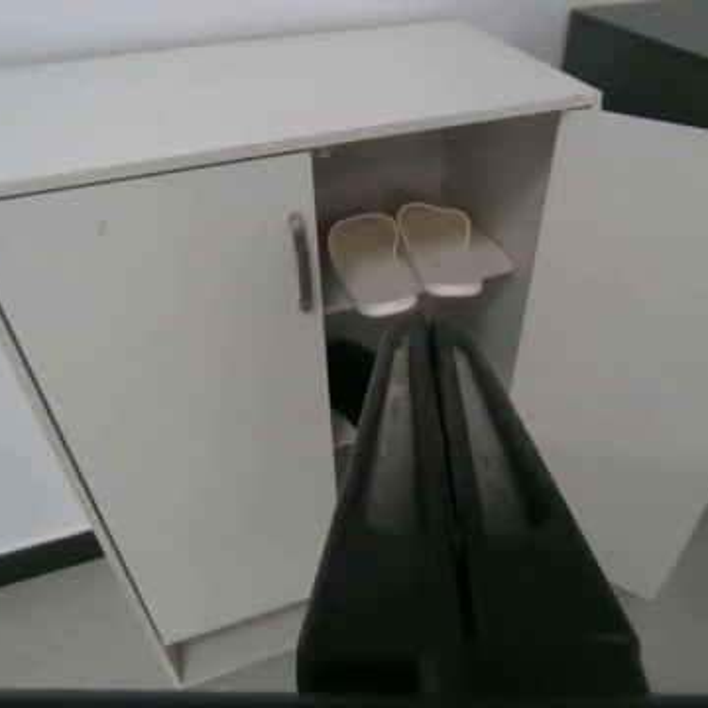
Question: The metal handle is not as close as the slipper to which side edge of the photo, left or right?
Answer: right

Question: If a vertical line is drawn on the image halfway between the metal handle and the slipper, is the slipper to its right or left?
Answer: right

